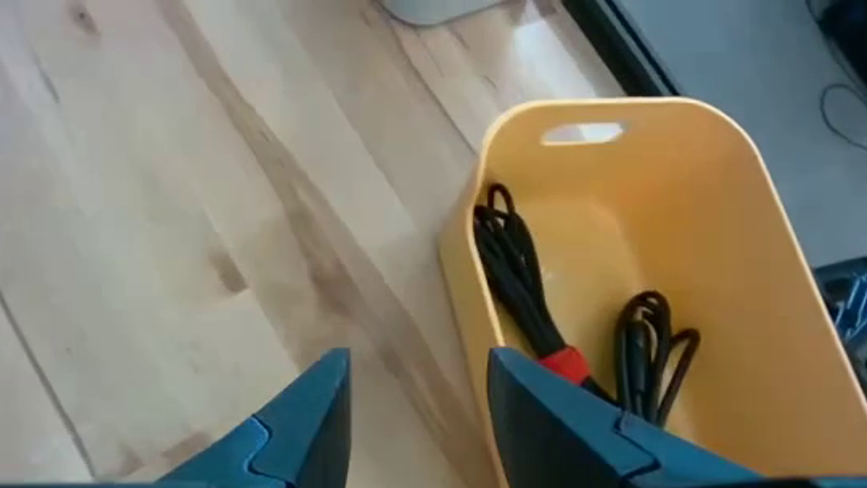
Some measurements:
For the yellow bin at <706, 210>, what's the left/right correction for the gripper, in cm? right: 14.8 cm
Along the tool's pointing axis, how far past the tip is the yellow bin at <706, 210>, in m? 0.154 m
